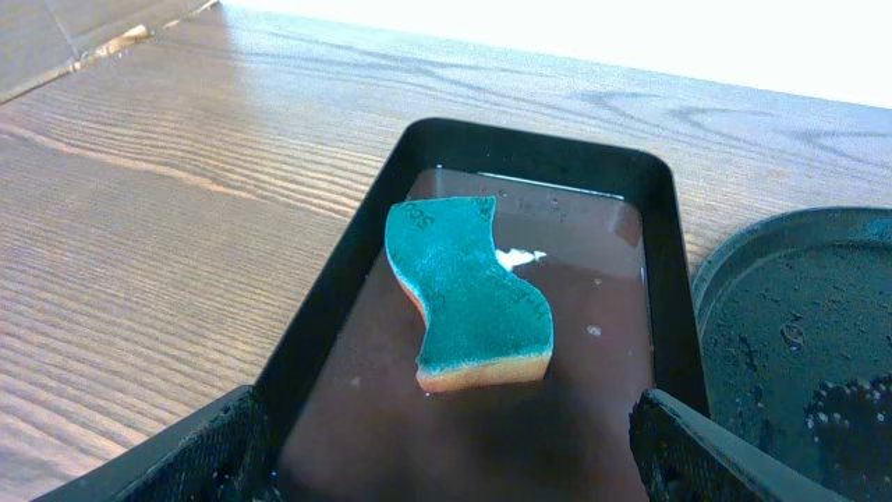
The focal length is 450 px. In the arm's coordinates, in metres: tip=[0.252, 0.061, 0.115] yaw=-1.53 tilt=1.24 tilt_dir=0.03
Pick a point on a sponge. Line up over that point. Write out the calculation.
Sponge: pixel (467, 296)
Where the gripper would land: below the picture
Offset right in the picture ≈ 0.015 m
Offset up in the picture ≈ 0.109 m
Picture right, in the arm's axes = (cos(yaw), sin(yaw)) = (cos(-1.53), sin(-1.53)) = (0.041, -0.999)
Picture up, in the arm's axes = (-sin(yaw), cos(yaw)) = (0.999, 0.041)
Move = offset right * picture right + offset up * picture up = 0.015 * (0.041, -0.999) + 0.109 * (0.999, 0.041) = (0.110, -0.011) m
Target = tip + move = (0.252, 0.061) + (0.110, -0.011) = (0.362, 0.050) m
Distance to move = sqrt(0.110^2 + (-0.011)^2) = 0.111 m
Lined up already (within 0.02 m)? 0.111 >= 0.02, so no
